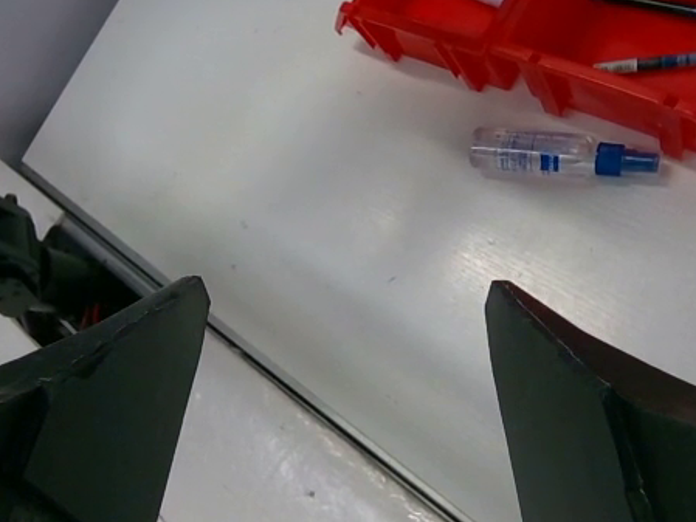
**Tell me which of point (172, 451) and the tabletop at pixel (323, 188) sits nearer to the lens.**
point (172, 451)

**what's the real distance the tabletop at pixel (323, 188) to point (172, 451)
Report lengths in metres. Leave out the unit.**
0.413

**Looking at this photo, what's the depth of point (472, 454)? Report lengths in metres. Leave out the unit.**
0.416

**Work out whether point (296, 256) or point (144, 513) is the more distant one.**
point (296, 256)

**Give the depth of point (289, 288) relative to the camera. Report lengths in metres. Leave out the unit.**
0.524

